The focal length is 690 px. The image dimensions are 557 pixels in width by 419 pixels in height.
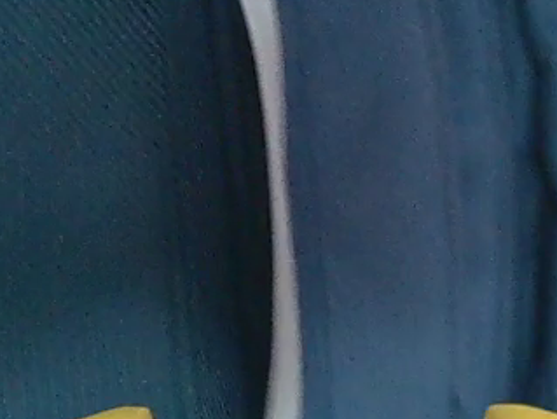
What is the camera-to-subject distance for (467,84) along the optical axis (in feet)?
0.542

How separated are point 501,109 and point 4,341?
125mm

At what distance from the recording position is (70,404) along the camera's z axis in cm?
13.1

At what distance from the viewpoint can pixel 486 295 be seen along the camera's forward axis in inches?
6.34

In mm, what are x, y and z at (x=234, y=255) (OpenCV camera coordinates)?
(-9, 9, 143)

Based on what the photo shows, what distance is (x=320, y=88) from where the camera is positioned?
14.6cm

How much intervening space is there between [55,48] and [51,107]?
1.2cm

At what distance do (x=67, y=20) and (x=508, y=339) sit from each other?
12.3cm

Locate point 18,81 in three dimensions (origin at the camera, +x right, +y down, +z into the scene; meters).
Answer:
(-0.050, -0.025, 0.134)

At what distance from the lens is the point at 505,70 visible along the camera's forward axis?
172mm

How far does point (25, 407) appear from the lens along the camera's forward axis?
129mm

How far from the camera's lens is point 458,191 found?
15.9 centimetres

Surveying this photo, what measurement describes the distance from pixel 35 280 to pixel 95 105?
3.6cm

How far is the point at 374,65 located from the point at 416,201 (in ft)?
0.104

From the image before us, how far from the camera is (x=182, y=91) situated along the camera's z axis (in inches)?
5.59

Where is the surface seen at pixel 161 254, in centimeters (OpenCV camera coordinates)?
(-2.3, 0.9, 13.9)

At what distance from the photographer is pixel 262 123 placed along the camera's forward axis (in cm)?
14.4
